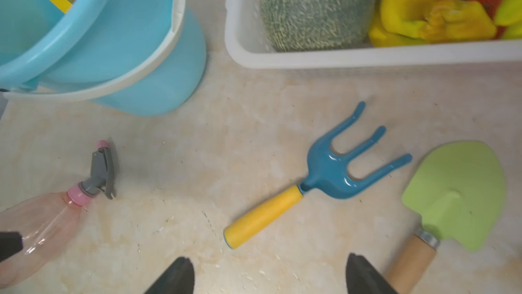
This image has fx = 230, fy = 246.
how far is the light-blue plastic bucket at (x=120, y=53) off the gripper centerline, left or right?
left by 13.8 cm
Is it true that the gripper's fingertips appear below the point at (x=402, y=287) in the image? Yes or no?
no
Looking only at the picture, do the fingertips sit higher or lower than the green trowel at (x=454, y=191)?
lower
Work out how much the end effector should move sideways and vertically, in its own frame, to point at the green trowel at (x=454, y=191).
right by 17.5 cm / down by 6.1 cm
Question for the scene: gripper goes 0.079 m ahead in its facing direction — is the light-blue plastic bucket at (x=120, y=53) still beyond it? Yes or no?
yes
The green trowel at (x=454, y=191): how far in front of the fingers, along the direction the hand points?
about 11.0 cm
